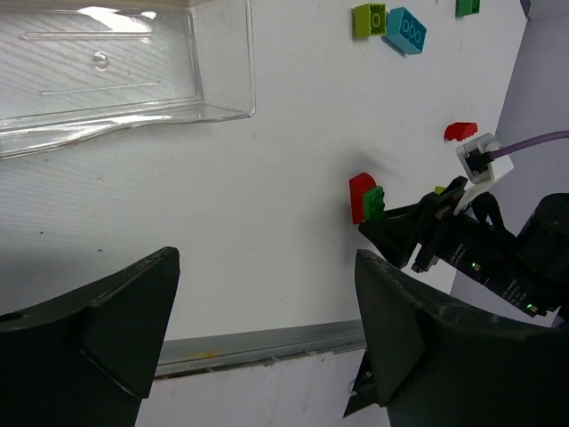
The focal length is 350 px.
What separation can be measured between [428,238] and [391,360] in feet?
1.009

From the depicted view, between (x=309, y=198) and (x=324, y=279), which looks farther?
(x=324, y=279)

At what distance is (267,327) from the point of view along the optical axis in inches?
15.87

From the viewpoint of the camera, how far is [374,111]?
1.478 feet

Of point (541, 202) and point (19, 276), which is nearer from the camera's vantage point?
point (19, 276)

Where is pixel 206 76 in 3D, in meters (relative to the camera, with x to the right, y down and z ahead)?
(-0.058, -0.115, 0.285)

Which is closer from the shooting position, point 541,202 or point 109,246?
point 109,246

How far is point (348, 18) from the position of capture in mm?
382

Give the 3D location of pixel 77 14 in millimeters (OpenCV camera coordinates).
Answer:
(-128, -129, 220)

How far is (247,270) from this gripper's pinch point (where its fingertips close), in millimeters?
220

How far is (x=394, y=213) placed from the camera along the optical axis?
1.504 feet

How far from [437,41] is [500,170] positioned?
290 mm

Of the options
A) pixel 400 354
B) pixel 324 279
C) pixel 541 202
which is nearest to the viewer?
pixel 400 354

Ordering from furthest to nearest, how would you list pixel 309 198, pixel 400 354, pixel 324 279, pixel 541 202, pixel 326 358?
pixel 326 358, pixel 324 279, pixel 309 198, pixel 541 202, pixel 400 354

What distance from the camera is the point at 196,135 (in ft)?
0.962

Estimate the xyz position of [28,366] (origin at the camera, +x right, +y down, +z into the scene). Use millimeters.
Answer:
(-44, 27, 61)

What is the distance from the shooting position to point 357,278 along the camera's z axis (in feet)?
0.466

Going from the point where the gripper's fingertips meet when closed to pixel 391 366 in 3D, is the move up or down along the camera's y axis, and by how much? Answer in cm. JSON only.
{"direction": "down", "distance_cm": 2.6}

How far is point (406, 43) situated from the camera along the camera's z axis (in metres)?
0.432

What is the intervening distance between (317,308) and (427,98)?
1.175 ft

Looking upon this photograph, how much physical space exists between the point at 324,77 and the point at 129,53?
0.685 feet

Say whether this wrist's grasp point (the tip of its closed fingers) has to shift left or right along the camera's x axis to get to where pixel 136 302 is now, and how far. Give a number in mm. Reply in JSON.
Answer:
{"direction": "left", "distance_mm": 38}

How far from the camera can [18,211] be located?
0.222 meters

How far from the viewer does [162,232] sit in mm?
291

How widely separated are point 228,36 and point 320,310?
34.7 cm

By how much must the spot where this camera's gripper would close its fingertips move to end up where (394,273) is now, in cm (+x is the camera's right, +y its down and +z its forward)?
(4.3, 0.1, -3.7)

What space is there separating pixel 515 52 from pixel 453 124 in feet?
0.991
